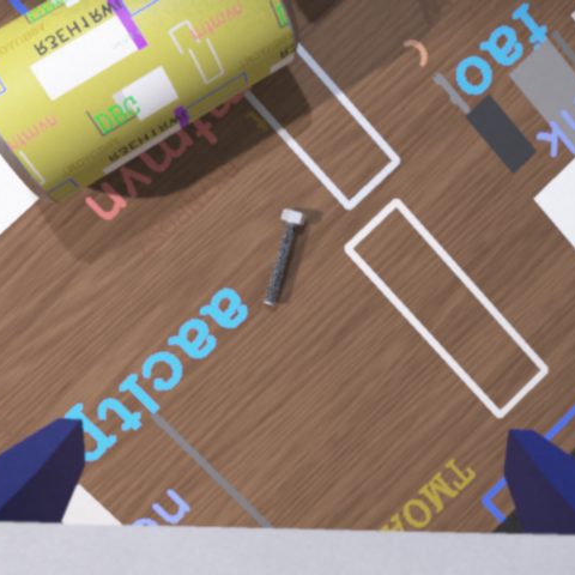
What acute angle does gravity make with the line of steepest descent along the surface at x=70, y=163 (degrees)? 39
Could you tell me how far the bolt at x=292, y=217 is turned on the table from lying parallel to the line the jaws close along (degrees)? 75
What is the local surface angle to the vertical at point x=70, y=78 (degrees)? 86
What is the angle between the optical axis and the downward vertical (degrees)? 9
